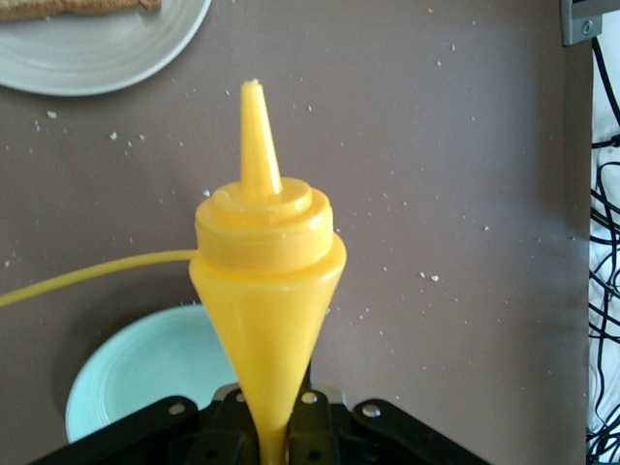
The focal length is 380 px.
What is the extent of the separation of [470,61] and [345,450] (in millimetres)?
350

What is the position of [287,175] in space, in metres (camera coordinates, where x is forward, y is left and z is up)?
(0.319, 0.021, 0.050)

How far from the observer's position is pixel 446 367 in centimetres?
44.9

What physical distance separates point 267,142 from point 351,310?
24.0 cm

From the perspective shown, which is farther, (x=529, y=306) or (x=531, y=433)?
(x=531, y=433)

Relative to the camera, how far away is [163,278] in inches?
12.17

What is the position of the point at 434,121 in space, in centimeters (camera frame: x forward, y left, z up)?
(34.8, -11.3, 10.5)

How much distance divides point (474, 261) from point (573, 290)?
181 millimetres

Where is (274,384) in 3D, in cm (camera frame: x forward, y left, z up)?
(10.6, 1.1, -4.3)

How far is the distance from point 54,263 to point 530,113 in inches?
17.81

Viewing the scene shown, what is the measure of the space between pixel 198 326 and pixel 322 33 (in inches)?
10.37

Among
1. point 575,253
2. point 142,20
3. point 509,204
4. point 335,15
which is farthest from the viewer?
point 575,253

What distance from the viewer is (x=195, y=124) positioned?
11.20 inches

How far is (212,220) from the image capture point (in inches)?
3.96

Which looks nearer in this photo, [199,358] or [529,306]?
[199,358]

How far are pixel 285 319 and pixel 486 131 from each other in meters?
0.34

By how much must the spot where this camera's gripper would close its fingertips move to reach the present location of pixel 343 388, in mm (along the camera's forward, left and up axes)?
(244, -45, -109)

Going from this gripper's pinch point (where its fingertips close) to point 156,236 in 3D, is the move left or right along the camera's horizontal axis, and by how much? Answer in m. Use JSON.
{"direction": "left", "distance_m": 0.114}

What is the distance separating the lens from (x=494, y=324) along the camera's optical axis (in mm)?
453

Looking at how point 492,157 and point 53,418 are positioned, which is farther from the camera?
point 492,157

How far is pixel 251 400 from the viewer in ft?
0.36

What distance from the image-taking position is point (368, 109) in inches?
12.77

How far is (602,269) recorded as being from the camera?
49.1cm

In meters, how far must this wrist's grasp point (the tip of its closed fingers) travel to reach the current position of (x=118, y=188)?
0.20

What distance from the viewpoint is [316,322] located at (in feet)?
0.36

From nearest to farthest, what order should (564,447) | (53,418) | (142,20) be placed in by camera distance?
(142,20) → (53,418) → (564,447)

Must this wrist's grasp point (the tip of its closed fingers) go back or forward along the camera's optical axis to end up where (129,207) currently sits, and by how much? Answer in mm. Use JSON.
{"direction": "forward", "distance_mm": 123}
